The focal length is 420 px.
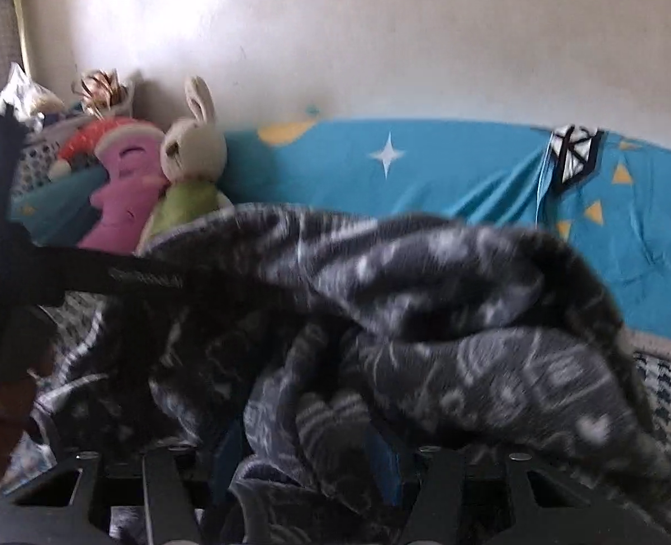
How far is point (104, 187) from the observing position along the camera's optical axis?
60.9 centimetres

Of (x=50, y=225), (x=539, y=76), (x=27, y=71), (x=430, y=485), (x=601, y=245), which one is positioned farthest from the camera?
(x=27, y=71)

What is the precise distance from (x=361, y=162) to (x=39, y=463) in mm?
457

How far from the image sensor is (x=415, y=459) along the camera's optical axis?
88mm

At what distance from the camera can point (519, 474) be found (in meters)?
0.073

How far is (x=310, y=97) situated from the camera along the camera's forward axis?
0.588 meters

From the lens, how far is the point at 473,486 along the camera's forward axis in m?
0.075

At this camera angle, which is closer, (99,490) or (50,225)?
(99,490)

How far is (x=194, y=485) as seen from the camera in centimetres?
7.3

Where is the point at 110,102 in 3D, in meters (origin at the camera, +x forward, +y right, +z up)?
(0.763, -0.478, 0.392)

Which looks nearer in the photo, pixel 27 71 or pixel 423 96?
pixel 423 96

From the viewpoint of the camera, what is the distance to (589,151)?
333 mm

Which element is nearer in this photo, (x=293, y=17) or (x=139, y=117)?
(x=293, y=17)

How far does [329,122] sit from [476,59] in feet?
0.681

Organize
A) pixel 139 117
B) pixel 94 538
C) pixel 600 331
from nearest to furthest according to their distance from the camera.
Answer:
1. pixel 94 538
2. pixel 600 331
3. pixel 139 117

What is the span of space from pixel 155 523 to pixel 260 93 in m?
0.683

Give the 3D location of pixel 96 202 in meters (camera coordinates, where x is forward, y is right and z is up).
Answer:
(0.602, -0.390, 0.128)

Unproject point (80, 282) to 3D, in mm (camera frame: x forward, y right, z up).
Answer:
(157, -110, -1)

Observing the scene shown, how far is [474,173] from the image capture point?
402mm

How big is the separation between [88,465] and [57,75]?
148.9cm

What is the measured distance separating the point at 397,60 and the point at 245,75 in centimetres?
28.2

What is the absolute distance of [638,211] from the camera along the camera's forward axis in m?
0.304

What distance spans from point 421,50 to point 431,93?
5.9 centimetres
